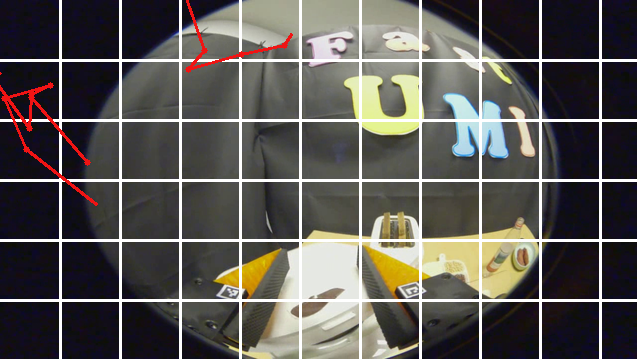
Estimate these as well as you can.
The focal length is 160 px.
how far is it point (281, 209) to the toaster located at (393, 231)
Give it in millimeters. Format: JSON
{"answer_mm": 645}

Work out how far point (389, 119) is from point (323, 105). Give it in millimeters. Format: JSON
{"answer_mm": 302}

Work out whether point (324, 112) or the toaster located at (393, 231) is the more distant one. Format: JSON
{"answer": "point (324, 112)"}

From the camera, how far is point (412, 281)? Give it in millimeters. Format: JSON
{"answer_mm": 72}

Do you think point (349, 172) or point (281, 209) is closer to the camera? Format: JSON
{"answer": "point (349, 172)"}

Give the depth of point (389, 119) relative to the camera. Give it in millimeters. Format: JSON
{"answer_mm": 555}

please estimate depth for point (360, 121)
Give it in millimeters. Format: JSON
{"answer_mm": 605}

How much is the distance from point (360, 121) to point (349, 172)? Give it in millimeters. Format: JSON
{"answer_mm": 253}

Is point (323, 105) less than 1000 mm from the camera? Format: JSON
{"answer": true}

